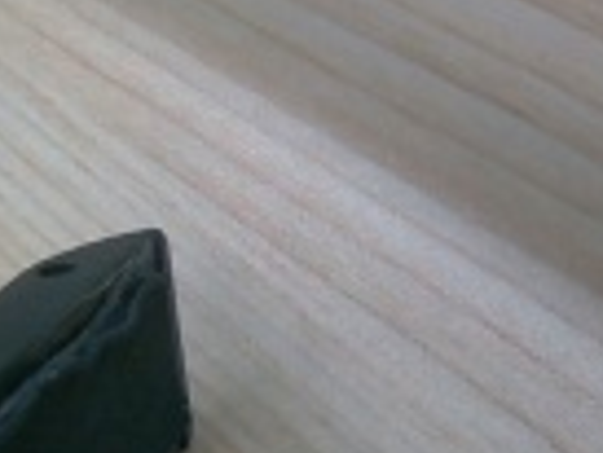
Query: What's the distance from my viewpoint to the point at <63, 191>? Report lengths in cm. Digits only.
Result: 12.4
Query: How far is the point at <292, 380> from me, looking through this camera? Report lengths in cm. Digits only.
Result: 10.7
Query: Give the depth of the point at <81, 178> relative to the camera. Report lengths in cm. Digits only.
Result: 12.4
Query: the depth at the point at <90, 389>? Report lengths in cm. Digits only.
Result: 7.5
Query: Depth reading at the point at <455, 120>? Report lengths in cm. Digits only.
Result: 11.6
Query: what is distance between the point at <341, 252> and the point at <63, 191>
Report lengths in cm. Digits only.
Result: 3.5
